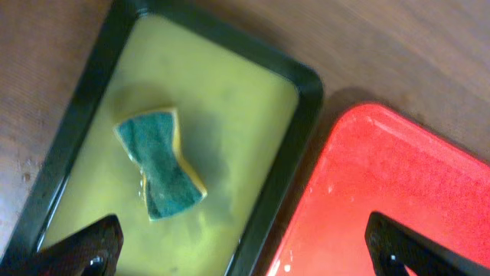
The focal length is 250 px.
| in-plane offset from the gripper axis to the black tray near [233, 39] | Left: 0 in, up: 2 in |
| forward TCP travel left to the black tray | 7 in |
| axial distance tip to the sponge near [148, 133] | 5 in |
| the sponge sideways distance from gripper | Left: 3 in |
